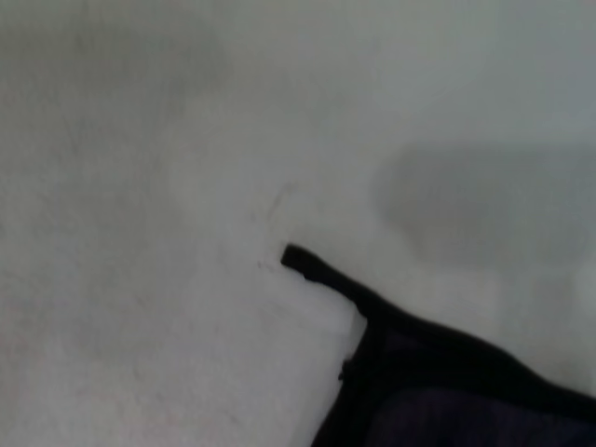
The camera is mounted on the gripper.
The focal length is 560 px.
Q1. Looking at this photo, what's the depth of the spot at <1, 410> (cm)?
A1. 22.7 cm

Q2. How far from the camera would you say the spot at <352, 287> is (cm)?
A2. 25.2 cm

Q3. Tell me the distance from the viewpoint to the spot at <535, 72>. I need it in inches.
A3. 11.3 in

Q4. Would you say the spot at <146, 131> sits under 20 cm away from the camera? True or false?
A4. false

